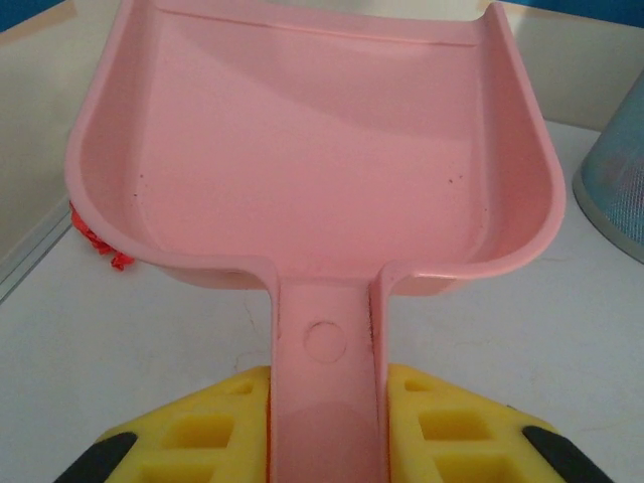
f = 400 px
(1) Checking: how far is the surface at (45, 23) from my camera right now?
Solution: approx. 373 millimetres
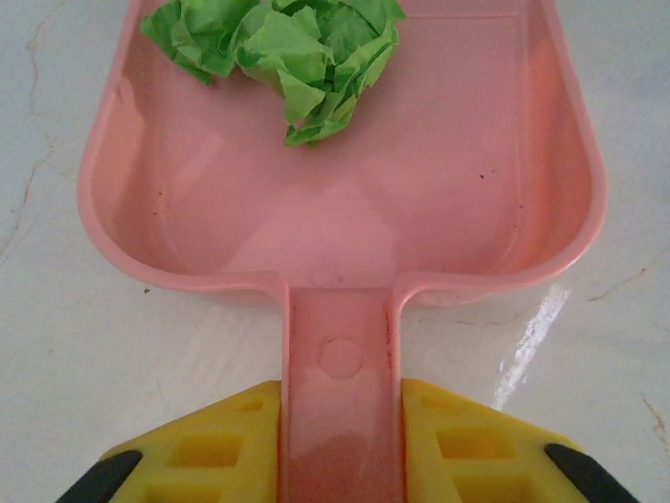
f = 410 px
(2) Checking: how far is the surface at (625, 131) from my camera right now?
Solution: approx. 141 millimetres
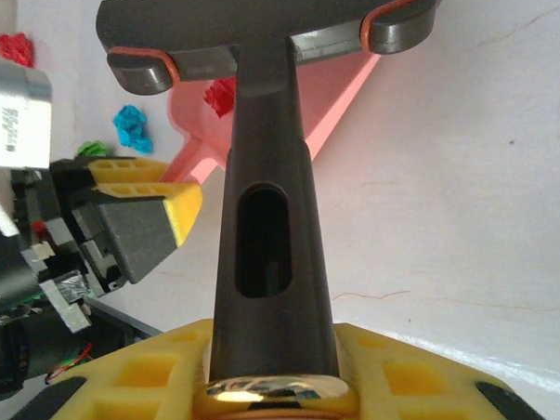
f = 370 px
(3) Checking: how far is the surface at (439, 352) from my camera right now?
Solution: approx. 192 millimetres
